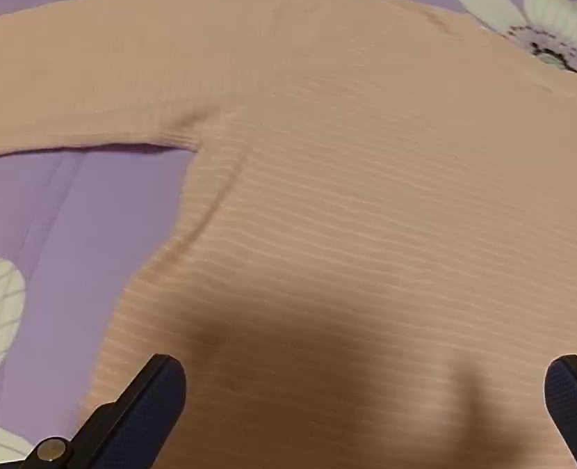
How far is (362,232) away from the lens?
18.8cm

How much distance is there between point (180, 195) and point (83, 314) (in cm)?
6.9

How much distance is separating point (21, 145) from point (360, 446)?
0.214m

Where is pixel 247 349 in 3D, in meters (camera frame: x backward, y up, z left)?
(-0.159, -0.043, 0.016)

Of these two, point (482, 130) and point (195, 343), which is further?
point (482, 130)

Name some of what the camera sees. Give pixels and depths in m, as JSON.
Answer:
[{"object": "purple floral bedspread", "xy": [78, 218], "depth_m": 0.182}]

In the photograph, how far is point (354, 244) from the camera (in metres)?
0.184

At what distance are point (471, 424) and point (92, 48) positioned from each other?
0.281m

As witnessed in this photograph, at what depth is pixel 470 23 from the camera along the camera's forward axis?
27.0cm

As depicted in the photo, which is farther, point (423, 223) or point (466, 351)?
point (423, 223)

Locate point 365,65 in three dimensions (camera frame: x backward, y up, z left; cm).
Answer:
(-23.4, 9.9, -4.2)

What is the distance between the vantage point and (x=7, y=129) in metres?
0.195

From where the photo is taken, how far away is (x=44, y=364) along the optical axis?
151 mm

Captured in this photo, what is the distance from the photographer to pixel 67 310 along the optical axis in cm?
16.3

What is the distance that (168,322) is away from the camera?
0.160m

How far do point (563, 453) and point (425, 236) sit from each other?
0.402 ft

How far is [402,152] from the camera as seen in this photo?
20.3cm

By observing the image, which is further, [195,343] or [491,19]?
[491,19]
